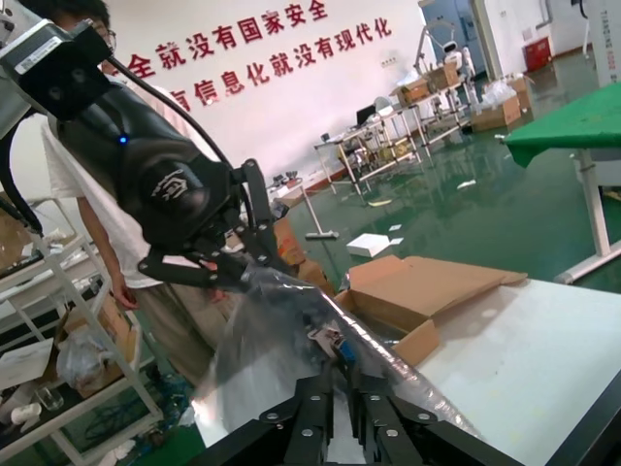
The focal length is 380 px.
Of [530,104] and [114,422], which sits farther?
[530,104]

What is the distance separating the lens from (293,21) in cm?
502.1

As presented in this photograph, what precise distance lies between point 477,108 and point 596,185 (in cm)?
335.1

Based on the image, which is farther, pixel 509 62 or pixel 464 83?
pixel 509 62

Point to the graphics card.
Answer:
(325, 340)

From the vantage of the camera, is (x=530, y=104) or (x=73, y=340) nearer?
(x=73, y=340)

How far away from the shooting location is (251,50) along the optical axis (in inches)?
191.50

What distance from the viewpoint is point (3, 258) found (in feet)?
4.833

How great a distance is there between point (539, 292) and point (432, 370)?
0.228 m

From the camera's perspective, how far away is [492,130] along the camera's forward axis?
438.9 centimetres

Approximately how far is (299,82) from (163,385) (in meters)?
4.229

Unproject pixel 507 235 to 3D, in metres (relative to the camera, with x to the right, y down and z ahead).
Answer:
(1.131, 0.001, 2.189)

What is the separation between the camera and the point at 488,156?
3628 mm

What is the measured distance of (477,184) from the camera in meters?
3.100

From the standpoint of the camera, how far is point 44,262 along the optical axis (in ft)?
4.764

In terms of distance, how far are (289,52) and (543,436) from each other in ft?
17.641

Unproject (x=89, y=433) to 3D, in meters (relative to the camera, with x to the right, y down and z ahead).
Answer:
(-1.230, 1.094, 2.074)

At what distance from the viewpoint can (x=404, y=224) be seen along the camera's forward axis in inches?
117.76
